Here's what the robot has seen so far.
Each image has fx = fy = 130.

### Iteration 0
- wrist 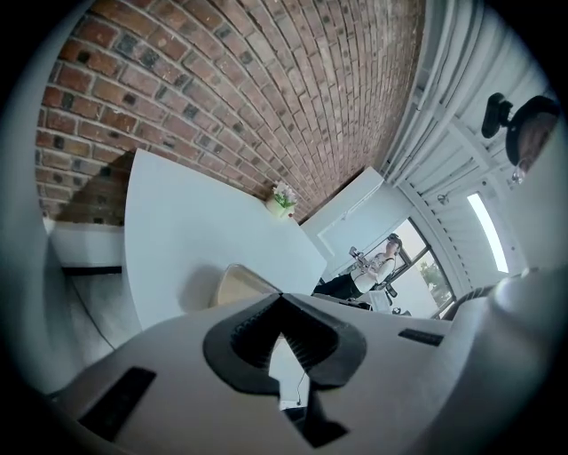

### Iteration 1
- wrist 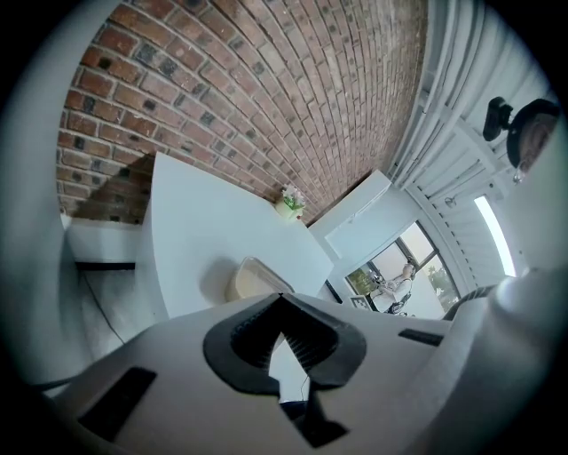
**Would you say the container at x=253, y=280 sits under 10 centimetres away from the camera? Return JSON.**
{"result": false}

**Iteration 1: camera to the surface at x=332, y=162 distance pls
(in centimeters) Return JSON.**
{"result_cm": 89.8}

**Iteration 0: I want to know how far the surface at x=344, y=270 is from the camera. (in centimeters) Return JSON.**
{"result_cm": 256.5}

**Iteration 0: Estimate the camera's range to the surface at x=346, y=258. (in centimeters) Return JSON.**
{"result_cm": 247.9}

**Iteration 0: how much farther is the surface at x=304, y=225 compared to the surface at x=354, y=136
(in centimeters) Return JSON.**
{"result_cm": 88.4}

